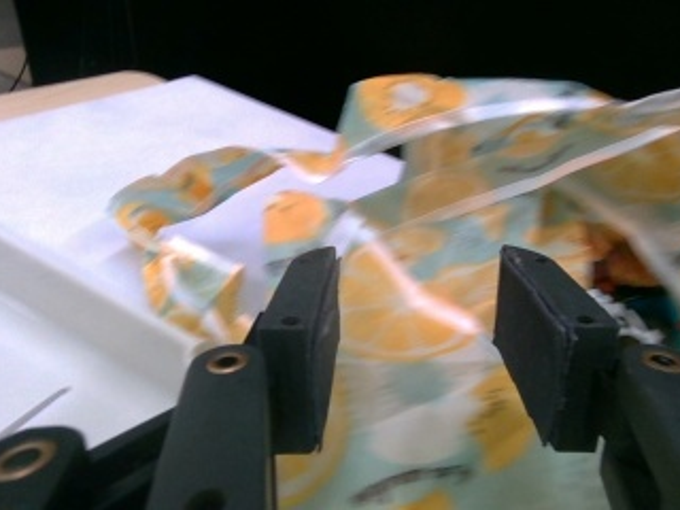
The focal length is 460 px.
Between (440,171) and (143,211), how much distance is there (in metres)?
0.15

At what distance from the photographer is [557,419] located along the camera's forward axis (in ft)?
0.23

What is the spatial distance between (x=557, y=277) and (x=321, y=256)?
0.05 metres

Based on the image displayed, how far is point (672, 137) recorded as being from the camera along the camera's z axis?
0.626ft

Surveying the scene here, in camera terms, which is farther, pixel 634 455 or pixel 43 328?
pixel 43 328

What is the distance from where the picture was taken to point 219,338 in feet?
0.61

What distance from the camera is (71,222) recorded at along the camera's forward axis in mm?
279

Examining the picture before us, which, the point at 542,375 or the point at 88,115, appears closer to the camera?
the point at 542,375

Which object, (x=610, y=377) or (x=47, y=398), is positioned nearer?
(x=610, y=377)

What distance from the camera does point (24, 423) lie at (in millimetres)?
183

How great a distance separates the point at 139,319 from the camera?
0.631ft

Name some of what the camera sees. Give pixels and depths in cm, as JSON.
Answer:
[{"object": "loose strap", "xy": [188, 192], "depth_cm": 25.7}]

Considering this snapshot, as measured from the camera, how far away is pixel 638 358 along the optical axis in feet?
0.21

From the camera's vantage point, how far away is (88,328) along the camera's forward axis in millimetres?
209

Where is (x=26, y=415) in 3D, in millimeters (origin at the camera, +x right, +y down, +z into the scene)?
(-120, 62, 186)

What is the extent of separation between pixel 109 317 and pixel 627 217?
0.24 meters

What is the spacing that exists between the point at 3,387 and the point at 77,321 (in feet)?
0.12

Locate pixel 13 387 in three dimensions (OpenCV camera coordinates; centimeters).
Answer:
(-13.0, 5.3, 19.4)
